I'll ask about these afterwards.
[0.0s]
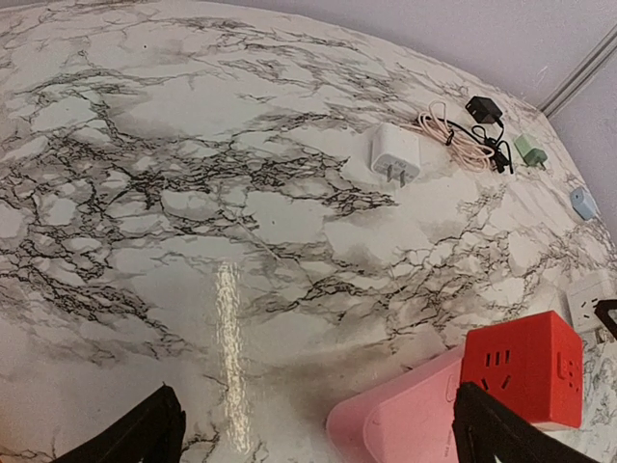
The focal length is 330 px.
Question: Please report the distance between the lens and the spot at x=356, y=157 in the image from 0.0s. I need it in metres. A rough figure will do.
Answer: roughly 0.28 m

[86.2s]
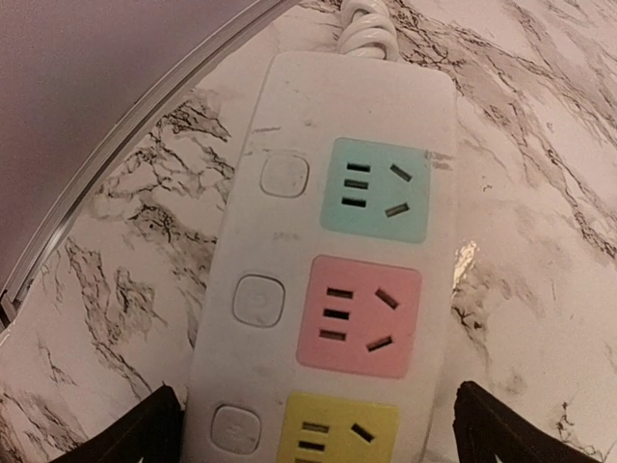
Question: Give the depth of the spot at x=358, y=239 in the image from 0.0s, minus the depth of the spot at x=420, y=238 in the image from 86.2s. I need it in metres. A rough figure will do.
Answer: 0.14 m

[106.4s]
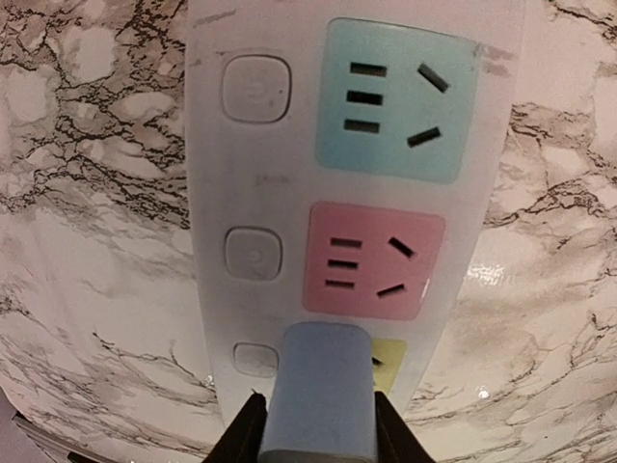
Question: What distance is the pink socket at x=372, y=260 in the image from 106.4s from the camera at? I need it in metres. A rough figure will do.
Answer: roughly 0.08 m

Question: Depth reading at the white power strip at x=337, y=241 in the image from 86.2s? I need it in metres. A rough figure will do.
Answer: roughly 0.10 m

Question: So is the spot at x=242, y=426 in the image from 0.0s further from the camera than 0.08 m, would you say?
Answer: yes

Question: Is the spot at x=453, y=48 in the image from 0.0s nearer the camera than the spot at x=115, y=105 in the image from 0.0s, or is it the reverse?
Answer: the spot at x=115, y=105 in the image from 0.0s

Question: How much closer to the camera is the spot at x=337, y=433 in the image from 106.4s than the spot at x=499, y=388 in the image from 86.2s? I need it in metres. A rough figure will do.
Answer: 0.05 m

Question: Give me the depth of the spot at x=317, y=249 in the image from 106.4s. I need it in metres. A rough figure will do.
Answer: roughly 0.08 m

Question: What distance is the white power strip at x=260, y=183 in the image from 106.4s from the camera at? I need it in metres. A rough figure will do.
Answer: roughly 0.08 m

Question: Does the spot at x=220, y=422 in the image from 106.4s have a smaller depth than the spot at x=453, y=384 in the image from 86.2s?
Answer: no

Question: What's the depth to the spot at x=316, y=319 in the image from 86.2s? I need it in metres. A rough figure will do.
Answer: roughly 0.09 m

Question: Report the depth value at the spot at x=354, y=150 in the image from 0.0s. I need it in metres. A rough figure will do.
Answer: roughly 0.28 m

